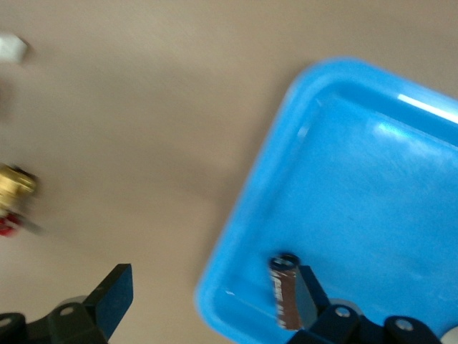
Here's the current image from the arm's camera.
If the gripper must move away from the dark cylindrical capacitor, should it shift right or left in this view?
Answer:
Left
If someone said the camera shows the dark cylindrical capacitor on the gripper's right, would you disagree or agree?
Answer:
Agree
